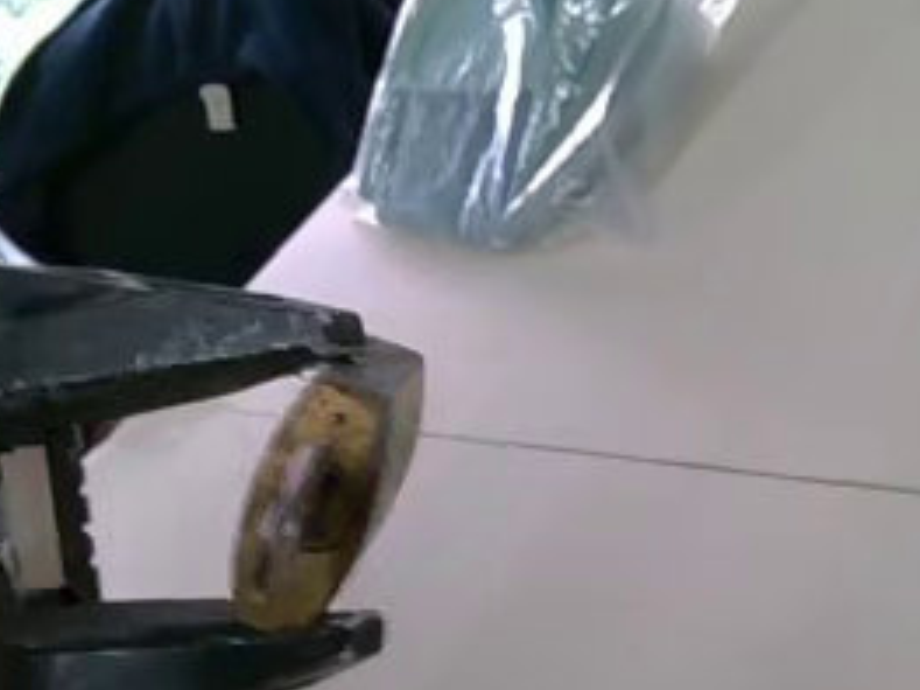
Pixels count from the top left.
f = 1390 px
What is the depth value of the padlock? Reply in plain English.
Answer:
Roughly 12.7 cm from the viewpoint.
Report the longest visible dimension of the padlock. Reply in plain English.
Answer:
About 3.0 cm.
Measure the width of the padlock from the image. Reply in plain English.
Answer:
About 1.3 cm.
